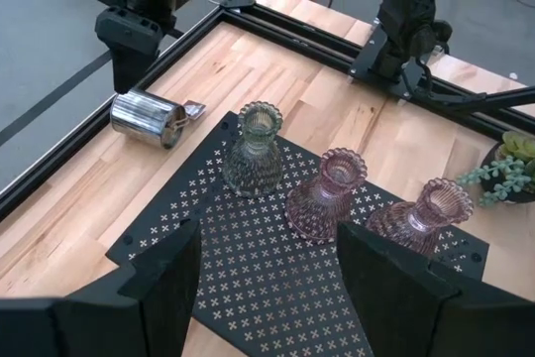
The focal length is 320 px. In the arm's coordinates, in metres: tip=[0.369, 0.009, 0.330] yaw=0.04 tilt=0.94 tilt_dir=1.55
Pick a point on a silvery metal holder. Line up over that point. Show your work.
Silvery metal holder: pixel (151, 118)
Spot straight below the gripper: (235, 332)
Error right in the picture ≈ -0.127 m
Error up in the picture ≈ 0.298 m
Picture right, in the arm's axes = (cos(yaw), sin(yaw)) = (cos(0.04), sin(0.04)) = (0.999, 0.040)
Picture up, in the arm's axes = (-sin(yaw), cos(yaw)) = (-0.040, 0.999)
Move = error right * picture right + error up * picture up = -0.127 * (0.999, 0.040) + 0.298 * (-0.040, 0.999) = (-0.139, 0.293) m
Target = tip + move = (0.369, 0.009) + (-0.139, 0.293) = (0.230, 0.302) m
Distance to move = sqrt((-0.139)^2 + 0.293^2) = 0.324 m
Lined up before moving (within 0.02 m)? 0.324 >= 0.02, so no
